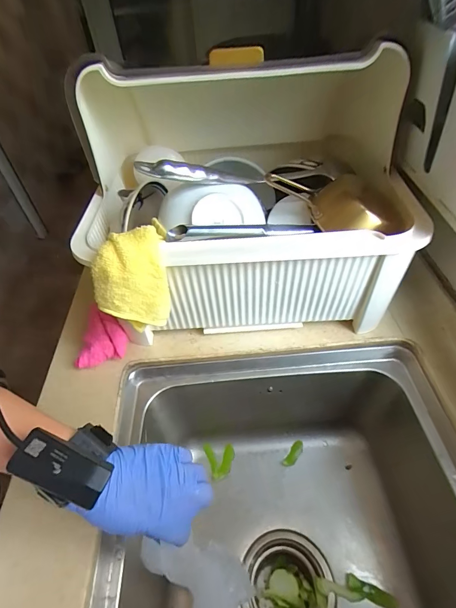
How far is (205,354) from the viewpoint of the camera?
1.627ft

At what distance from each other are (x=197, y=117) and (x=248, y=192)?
132 millimetres

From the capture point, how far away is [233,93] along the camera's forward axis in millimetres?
396

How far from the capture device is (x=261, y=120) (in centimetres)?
47.8

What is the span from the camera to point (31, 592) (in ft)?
1.056

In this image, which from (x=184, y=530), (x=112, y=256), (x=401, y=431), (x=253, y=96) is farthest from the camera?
(x=401, y=431)

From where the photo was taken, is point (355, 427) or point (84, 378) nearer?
point (84, 378)

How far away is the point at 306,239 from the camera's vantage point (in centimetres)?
37.7

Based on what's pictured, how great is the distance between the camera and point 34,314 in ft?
6.402

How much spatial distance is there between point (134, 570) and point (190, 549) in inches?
2.78

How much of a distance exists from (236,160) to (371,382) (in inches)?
15.98

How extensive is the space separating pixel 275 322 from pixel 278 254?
150 millimetres

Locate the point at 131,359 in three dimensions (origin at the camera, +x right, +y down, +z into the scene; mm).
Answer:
(-144, 83, 496)

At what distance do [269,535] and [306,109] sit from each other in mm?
648

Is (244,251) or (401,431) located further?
(401,431)

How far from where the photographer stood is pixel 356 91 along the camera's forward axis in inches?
17.05

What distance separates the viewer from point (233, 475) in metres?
0.610

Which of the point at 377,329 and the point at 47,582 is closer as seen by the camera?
the point at 47,582

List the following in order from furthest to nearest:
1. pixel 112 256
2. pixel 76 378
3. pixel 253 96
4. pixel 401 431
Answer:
1. pixel 401 431
2. pixel 76 378
3. pixel 253 96
4. pixel 112 256

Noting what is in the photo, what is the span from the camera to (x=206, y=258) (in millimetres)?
371

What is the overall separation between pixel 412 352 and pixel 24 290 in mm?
2057

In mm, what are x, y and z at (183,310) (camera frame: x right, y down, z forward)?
(-61, 9, 458)

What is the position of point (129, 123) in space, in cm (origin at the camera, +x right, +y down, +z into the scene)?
(-13.9, -25.3, 46.7)
